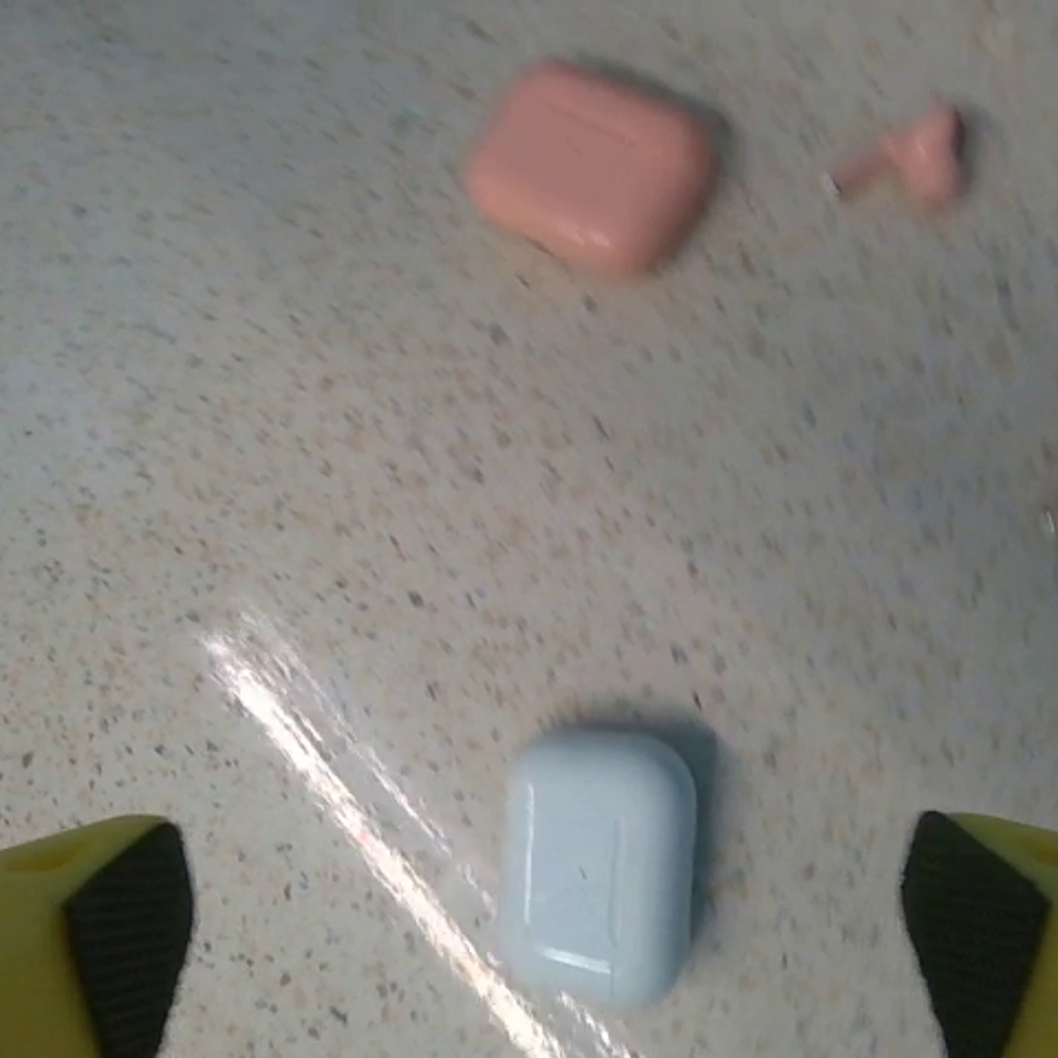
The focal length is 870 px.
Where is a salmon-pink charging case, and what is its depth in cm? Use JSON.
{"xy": [591, 166], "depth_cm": 20.9}
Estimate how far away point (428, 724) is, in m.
0.226
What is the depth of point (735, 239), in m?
0.218
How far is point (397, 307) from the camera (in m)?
0.243
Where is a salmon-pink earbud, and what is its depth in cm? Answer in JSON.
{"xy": [920, 153], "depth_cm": 19.5}
